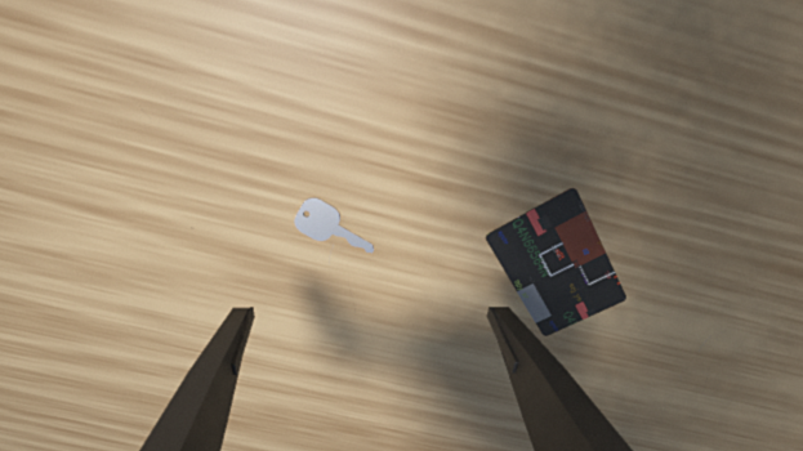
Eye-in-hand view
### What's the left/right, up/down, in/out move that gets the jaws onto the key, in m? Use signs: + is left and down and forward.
(0.022, -0.008, 0.071)

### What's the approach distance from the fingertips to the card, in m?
0.063

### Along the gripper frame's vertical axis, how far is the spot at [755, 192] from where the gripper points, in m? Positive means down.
-0.028

